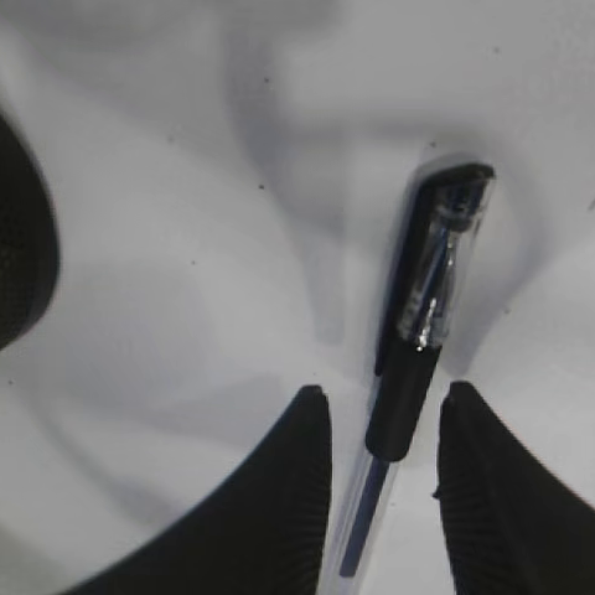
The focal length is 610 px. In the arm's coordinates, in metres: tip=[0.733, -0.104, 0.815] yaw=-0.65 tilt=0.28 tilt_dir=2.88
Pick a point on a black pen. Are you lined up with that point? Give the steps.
Black pen: pixel (450, 198)
Where the gripper would land: (388, 376)
Error right in the picture: about 0.010 m
Error up in the picture: about 0.039 m
Picture right, in the arm's axes = (cos(yaw), sin(yaw)) = (cos(-0.65), sin(-0.65)) = (0.796, -0.605)
Picture up, in the arm's axes = (-sin(yaw), cos(yaw)) = (0.605, 0.796)
Move = error right * picture right + error up * picture up = 0.010 * (0.796, -0.605) + 0.039 * (0.605, 0.796) = (0.032, 0.025) m
New position = tip + move = (0.733, -0.104) + (0.032, 0.025) = (0.765, -0.079) m
Distance to move = sqrt(0.032^2 + 0.025^2) = 0.041 m
Lined up (within 0.02 m)? 0.041 >= 0.02, so no
